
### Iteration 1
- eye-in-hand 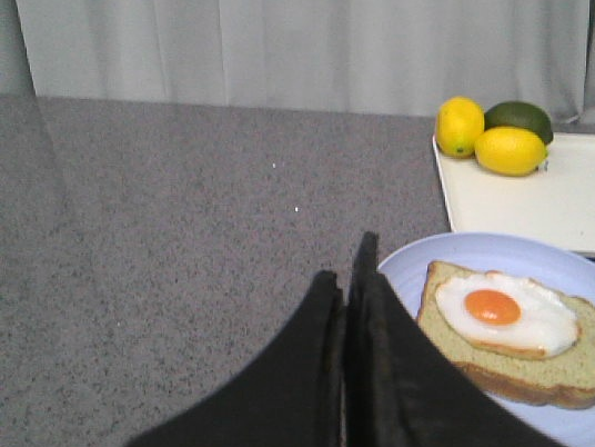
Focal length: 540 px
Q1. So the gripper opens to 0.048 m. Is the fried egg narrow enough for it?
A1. nope

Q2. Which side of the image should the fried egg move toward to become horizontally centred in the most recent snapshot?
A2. left


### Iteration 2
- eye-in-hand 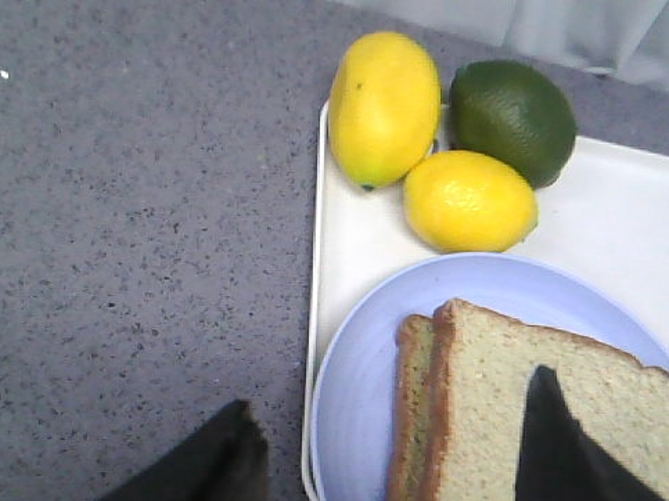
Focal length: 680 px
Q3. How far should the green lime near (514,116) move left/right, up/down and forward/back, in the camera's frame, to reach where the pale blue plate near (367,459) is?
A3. left by 0.077 m, down by 0.176 m and back by 0.044 m

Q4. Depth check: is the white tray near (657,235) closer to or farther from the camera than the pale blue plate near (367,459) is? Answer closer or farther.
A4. farther

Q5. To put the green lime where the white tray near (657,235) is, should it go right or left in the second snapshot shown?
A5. right

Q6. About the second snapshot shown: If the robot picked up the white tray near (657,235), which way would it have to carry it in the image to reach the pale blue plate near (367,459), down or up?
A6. down

